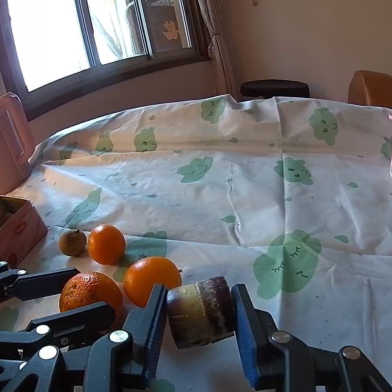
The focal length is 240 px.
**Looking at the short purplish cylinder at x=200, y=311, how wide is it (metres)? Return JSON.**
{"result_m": 0.03}

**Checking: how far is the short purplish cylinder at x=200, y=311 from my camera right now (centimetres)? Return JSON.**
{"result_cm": 10}

